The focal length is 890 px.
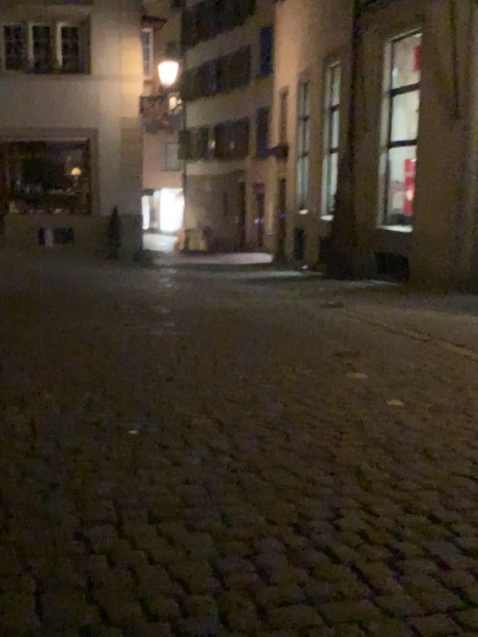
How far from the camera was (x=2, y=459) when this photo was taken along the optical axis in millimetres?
4107

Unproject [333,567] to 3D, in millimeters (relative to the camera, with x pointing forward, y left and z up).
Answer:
(3145, -332, -880)

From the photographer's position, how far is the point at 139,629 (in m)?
2.65

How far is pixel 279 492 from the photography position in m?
3.88

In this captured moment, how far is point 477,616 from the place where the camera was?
110 inches

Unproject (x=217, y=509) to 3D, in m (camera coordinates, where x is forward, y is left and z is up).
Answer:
(3.66, 0.09, -0.79)

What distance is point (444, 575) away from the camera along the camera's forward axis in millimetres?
3114

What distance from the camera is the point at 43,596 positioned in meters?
2.82

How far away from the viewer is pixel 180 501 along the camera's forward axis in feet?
12.3

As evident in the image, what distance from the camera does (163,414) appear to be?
497cm

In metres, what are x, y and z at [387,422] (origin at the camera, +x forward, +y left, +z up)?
(4.95, -0.82, -0.58)

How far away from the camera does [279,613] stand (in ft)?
9.16
